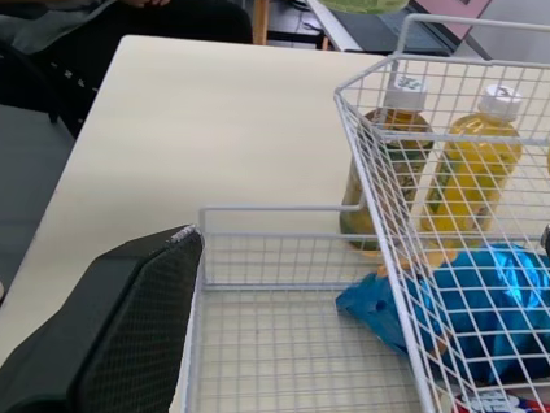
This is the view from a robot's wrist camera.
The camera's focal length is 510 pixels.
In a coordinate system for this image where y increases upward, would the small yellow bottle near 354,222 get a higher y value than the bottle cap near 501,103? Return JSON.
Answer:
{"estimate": "no"}
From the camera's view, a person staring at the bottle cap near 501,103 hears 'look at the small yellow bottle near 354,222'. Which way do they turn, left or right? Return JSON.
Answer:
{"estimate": "left"}
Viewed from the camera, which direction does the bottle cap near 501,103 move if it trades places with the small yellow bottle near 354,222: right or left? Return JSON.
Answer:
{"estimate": "left"}
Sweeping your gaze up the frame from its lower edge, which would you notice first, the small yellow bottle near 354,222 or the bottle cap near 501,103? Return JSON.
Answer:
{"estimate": "the small yellow bottle"}
